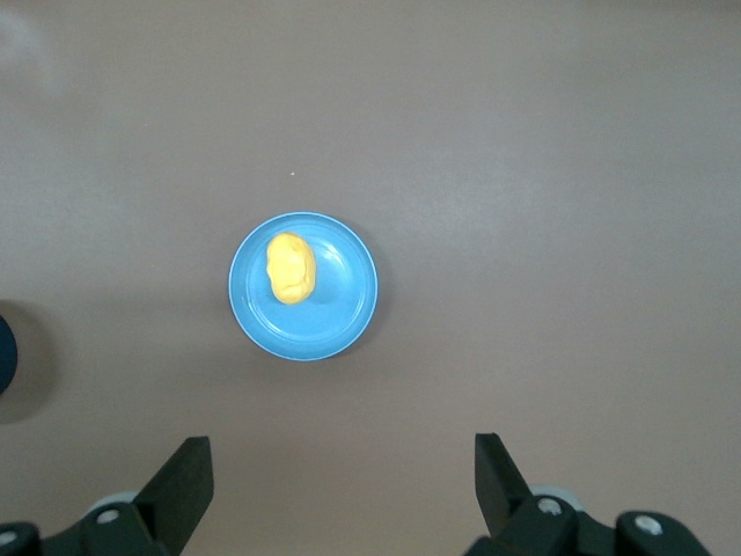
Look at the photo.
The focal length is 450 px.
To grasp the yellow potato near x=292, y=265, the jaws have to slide left.
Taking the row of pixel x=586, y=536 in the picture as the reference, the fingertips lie above it.
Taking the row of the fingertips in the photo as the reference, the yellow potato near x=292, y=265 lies above it.
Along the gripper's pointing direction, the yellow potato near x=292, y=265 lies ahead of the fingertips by 40 centimetres.
